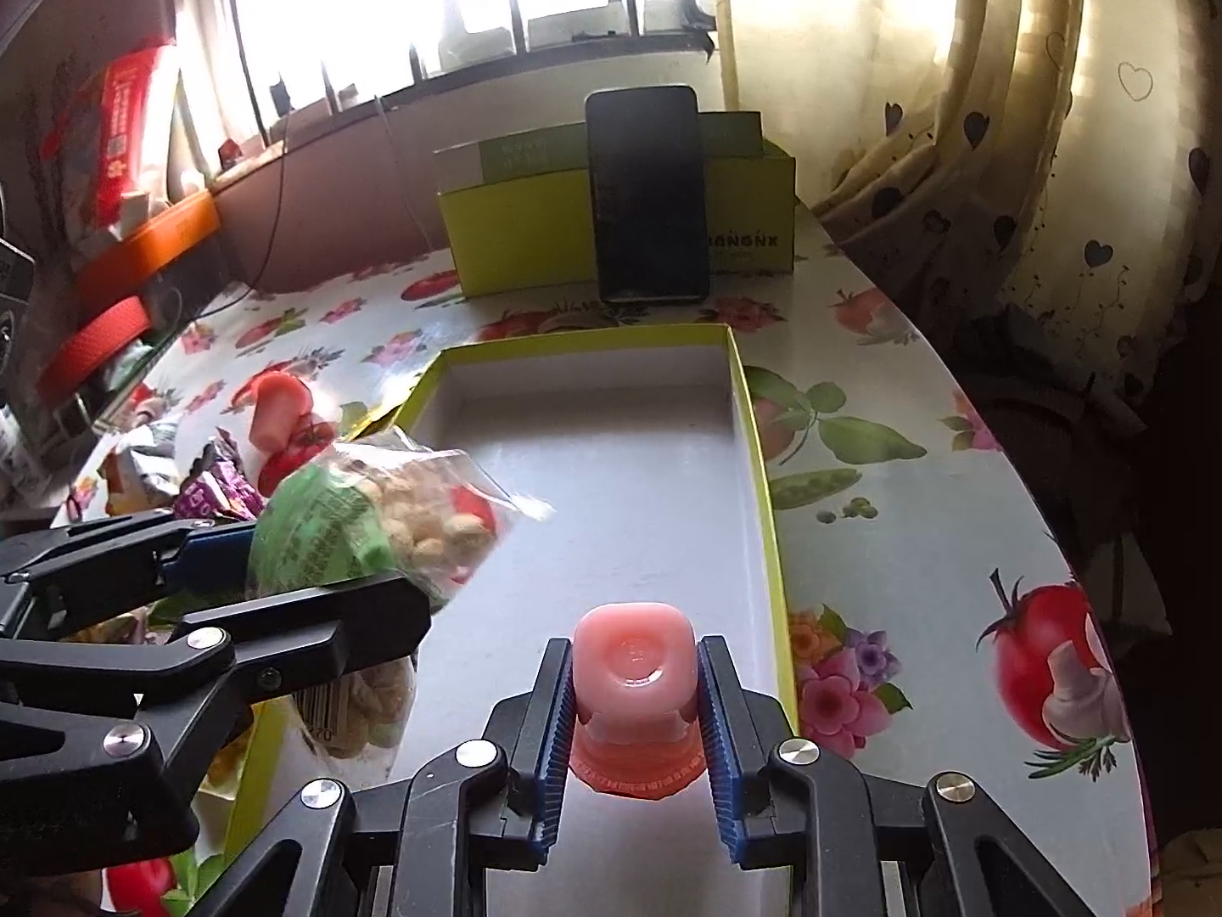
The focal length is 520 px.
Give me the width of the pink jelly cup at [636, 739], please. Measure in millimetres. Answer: About 23 mm.
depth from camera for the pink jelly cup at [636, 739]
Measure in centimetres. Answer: About 9.8 cm.
